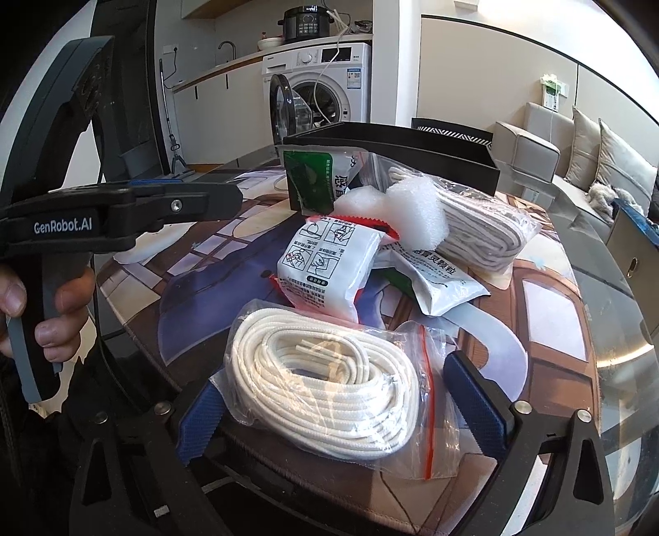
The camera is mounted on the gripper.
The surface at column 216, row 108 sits 133.5 cm from the camera.
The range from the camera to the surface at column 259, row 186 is 29.2 cm.
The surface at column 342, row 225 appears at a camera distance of 13.5 cm.
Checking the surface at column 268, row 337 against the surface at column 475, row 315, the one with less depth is the surface at column 268, row 337.
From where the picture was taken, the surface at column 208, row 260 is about 18.2 cm away.
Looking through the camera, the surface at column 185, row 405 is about 6.5 cm away.
